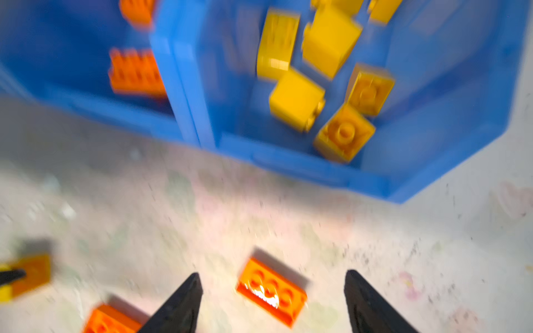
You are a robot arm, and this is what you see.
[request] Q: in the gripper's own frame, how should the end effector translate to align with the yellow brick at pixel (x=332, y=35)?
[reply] right: 5.6 cm, then up: 11.5 cm
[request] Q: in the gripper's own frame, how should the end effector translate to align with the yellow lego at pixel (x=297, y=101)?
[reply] right: 2.5 cm, then up: 6.6 cm
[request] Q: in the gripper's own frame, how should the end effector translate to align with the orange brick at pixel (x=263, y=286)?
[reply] left: 0.5 cm, then down: 8.7 cm
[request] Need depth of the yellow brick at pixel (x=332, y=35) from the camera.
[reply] 17.0 cm
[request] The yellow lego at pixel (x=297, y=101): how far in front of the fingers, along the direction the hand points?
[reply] 11.4 cm
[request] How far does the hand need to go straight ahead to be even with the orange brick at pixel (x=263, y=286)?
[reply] 5.5 cm
